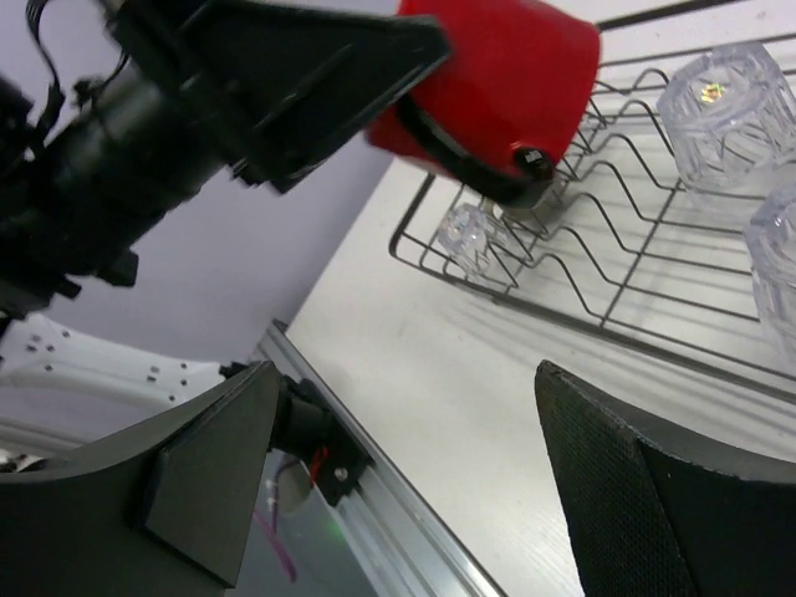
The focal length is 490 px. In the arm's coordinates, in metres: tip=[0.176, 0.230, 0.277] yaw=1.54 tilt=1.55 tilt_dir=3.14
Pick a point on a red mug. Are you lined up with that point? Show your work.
Red mug: at (493, 121)
Going straight down, the gripper lands at: (701, 525)
Error right in the picture ~ 0.040 m (measured parallel to the ground, though from here the point appears left of the landing spot)
Error up in the picture ~ 0.100 m
Picture right, in the arm's axes = (cos(yaw), sin(yaw)) = (cos(1.54), sin(1.54)) = (0.031, 1.000)
Picture up, in the arm's axes = (-sin(yaw), cos(yaw)) = (-1.000, 0.031)
Move = error right * picture right + error up * picture up = 0.040 * (0.031, 1.000) + 0.100 * (-1.000, 0.031) = (-0.099, 0.043) m
Target = tip + move = (0.176, 0.230) + (-0.099, 0.043) = (0.077, 0.273) m
Distance to move = sqrt((-0.099)**2 + 0.043**2) = 0.108 m
Lined up (within 0.02 m)? 0.108 >= 0.02, so no
